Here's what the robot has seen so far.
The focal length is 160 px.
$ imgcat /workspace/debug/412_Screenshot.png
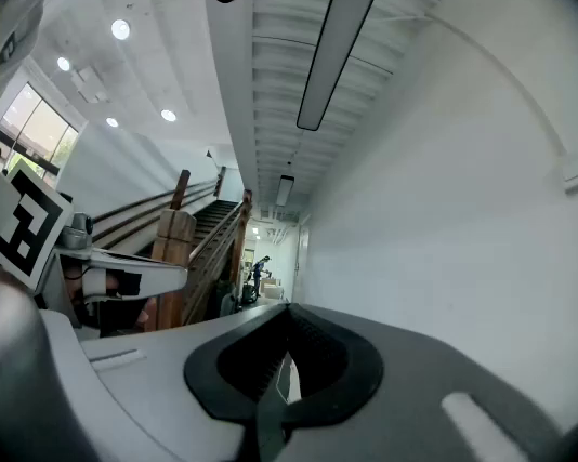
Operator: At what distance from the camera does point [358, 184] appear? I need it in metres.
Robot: ~1.44 meters.
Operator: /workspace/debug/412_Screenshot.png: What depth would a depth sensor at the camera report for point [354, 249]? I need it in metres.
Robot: ~1.40 meters.
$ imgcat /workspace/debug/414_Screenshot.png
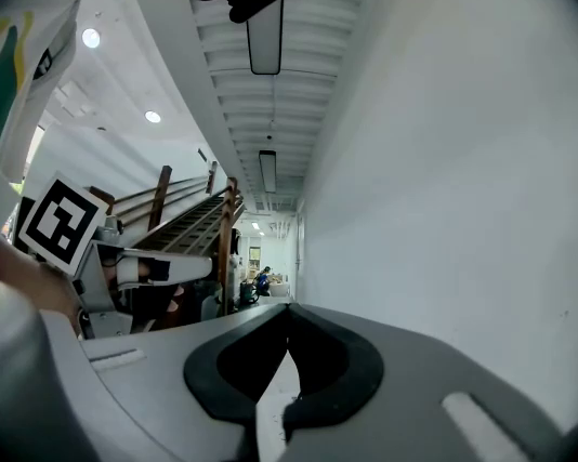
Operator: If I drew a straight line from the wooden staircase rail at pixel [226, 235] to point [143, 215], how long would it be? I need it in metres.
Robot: ~1.57 meters.
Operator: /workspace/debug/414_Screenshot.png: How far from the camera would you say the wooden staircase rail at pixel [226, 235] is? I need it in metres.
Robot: ~2.47 meters.
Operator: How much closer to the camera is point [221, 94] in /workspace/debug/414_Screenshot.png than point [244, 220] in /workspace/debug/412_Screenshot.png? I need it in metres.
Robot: 1.66 meters.
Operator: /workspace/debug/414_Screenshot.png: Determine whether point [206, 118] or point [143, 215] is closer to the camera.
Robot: Point [206, 118].
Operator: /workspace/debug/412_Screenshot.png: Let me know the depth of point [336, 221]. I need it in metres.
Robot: ~1.93 meters.
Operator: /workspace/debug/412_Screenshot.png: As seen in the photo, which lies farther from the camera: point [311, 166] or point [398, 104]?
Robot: Point [311, 166].
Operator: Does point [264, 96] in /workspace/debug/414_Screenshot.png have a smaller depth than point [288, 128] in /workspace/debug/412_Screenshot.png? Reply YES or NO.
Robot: YES.
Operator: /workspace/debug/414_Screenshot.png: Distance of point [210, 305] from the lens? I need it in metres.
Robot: ~1.75 meters.
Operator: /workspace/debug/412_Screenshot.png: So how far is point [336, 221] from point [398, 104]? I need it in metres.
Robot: ~1.35 meters.
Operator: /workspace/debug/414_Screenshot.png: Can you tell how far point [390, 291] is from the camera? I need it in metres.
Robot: ~0.55 meters.
